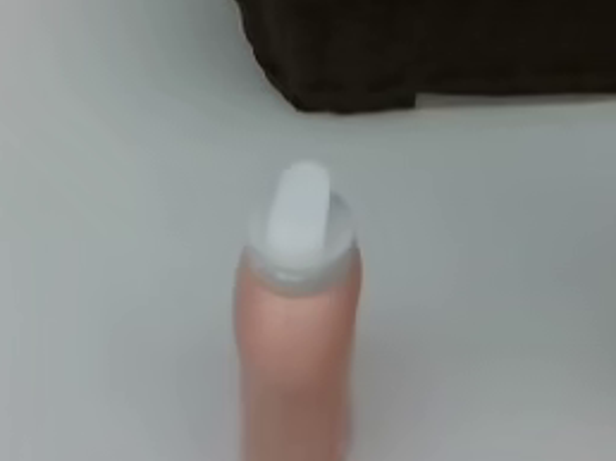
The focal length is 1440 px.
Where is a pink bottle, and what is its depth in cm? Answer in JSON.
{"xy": [299, 345], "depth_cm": 35.7}
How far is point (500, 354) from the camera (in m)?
0.456
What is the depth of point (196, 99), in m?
0.520
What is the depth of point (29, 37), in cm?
53.7
